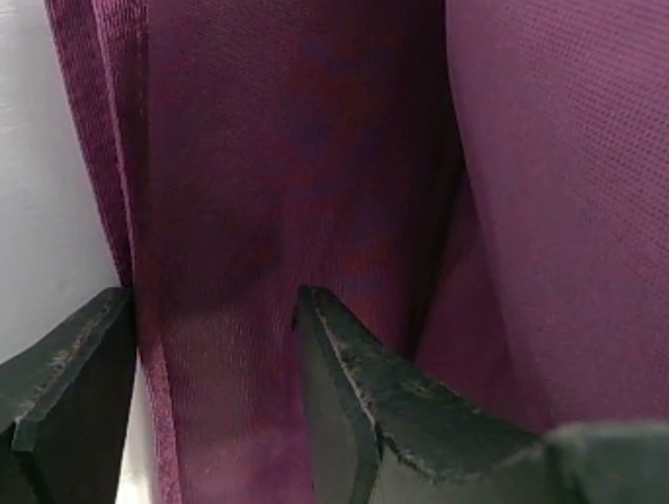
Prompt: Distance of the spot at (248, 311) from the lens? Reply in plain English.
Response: About 5.9 in from the camera.

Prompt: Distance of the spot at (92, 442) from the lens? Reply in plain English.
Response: About 4.0 in from the camera.

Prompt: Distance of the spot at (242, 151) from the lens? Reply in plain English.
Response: About 5.2 in from the camera.

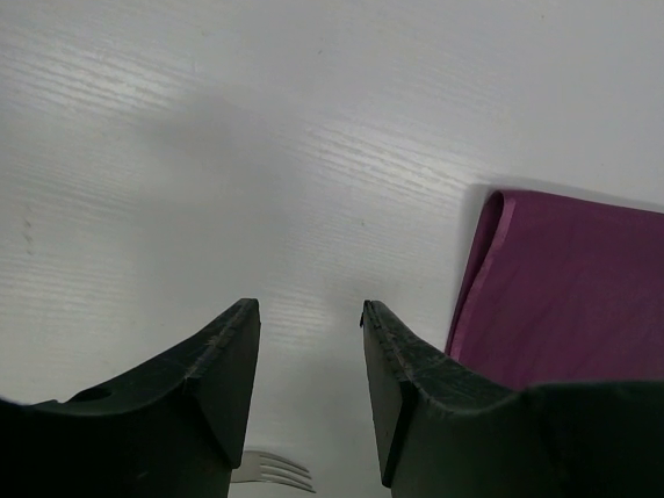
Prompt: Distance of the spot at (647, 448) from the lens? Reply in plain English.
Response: About 1.2 in from the camera.

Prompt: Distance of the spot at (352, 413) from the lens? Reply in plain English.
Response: About 12.4 in from the camera.

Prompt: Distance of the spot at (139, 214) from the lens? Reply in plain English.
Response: About 9.5 in from the camera.

